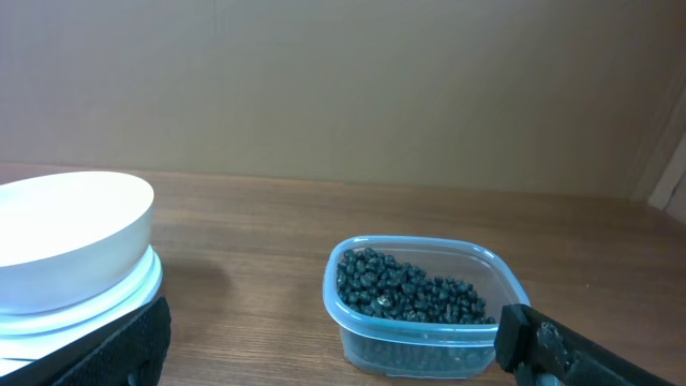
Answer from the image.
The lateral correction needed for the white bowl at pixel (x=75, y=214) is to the left.
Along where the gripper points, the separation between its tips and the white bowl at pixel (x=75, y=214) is 25.0 centimetres.
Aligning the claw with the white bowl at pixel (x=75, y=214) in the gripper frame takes 28.3 centimetres to the left and 10.3 centimetres down.
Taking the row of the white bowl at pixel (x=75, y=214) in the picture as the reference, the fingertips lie below it.
